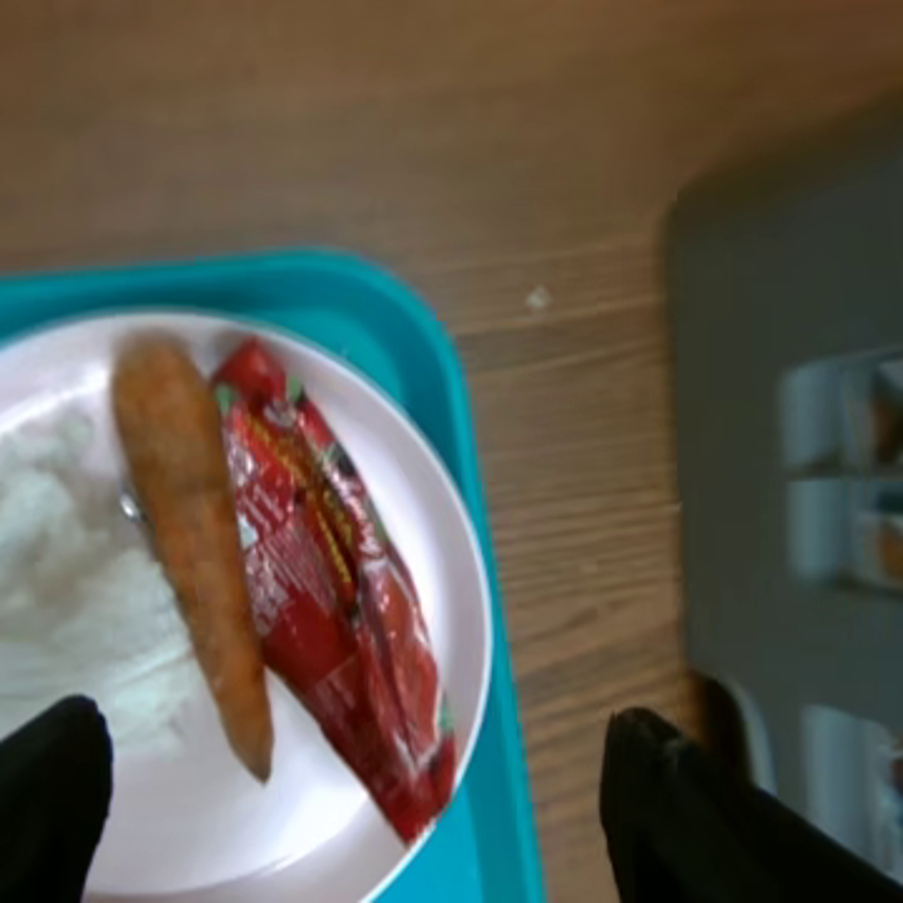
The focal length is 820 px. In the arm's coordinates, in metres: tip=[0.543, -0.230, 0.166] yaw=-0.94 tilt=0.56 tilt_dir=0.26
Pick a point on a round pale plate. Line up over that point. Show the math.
Round pale plate: pixel (214, 839)
Going straight down, the gripper lands at: (249, 604)
Gap right in the picture ≈ -0.007 m
Gap up in the picture ≈ -0.073 m
Picture right, in the arm's axes = (cos(yaw), sin(yaw)) = (cos(-0.94), sin(-0.94)) = (0.590, -0.808)
Picture up, in the arm's axes = (-sin(yaw), cos(yaw)) = (0.808, 0.590)
Move = gap right × picture right + gap up × picture up = -0.007 × (0.590, -0.808) + (-0.073) × (0.808, 0.590) = (-0.063, -0.037) m
New position = tip + move = (0.543, -0.230) + (-0.063, -0.037) = (0.480, -0.267) m
Distance to move = √((-0.063)² + (-0.037)²) = 0.073 m
Already lined up (within 0.02 m)? 0.073 ≥ 0.02, so no
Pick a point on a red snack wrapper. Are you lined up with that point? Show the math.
Red snack wrapper: pixel (337, 610)
Going straight down, the gripper lands at: (249, 604)
Gap right in the picture ≈ 0.025 m
Gap up in the picture ≈ -0.002 m
Picture right, in the arm's axes = (cos(yaw), sin(yaw)) = (cos(-0.94), sin(-0.94)) = (0.590, -0.808)
Picture up, in the arm's axes = (-sin(yaw), cos(yaw)) = (0.808, 0.590)
Move = gap right × picture right + gap up × picture up = 0.025 × (0.590, -0.808) + (-0.002) × (0.808, 0.590) = (0.013, -0.021) m
New position = tip + move = (0.543, -0.230) + (0.013, -0.021) = (0.556, -0.251) m
Distance to move = √(0.013² + (-0.021)²) = 0.025 m
Lined up (within 0.02 m)? 0.025 ≥ 0.02, so no
